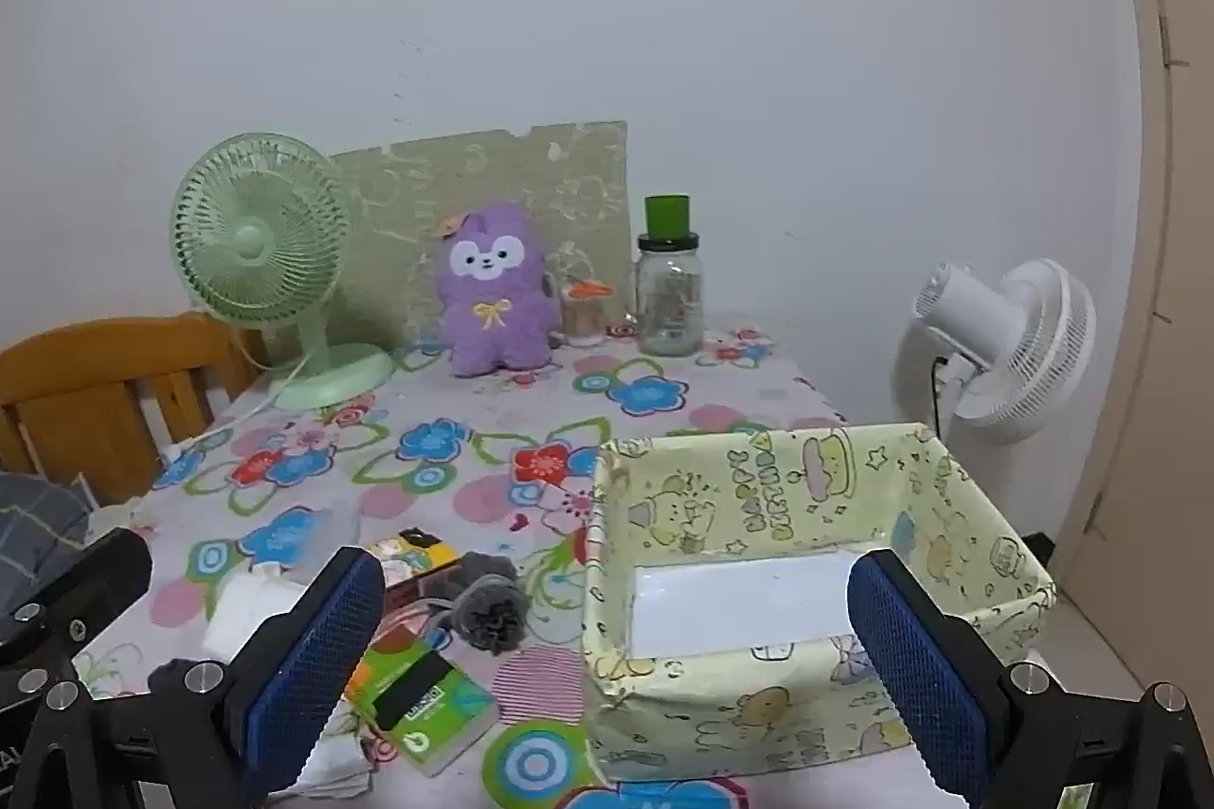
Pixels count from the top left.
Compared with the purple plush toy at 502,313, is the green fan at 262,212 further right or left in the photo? Left.
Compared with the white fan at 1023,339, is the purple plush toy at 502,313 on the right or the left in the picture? Left.
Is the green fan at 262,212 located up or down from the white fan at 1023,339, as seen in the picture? Up.
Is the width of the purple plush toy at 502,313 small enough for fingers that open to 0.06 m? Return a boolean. False
